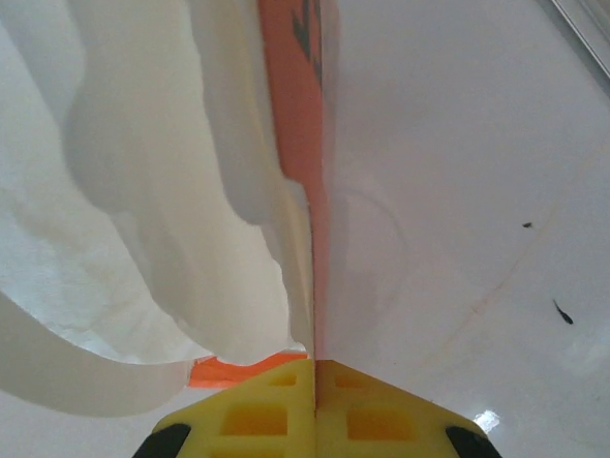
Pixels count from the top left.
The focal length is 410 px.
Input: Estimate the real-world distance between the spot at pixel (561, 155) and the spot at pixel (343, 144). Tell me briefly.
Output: Straight line: 3.4 inches.
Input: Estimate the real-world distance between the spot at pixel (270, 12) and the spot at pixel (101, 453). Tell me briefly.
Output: Straight line: 6.8 inches.
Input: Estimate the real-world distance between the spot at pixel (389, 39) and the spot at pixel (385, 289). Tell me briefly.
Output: Straight line: 3.8 inches.
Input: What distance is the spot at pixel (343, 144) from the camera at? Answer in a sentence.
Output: The spot at pixel (343, 144) sits about 6.2 inches away.
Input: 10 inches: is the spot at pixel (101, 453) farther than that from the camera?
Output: No.
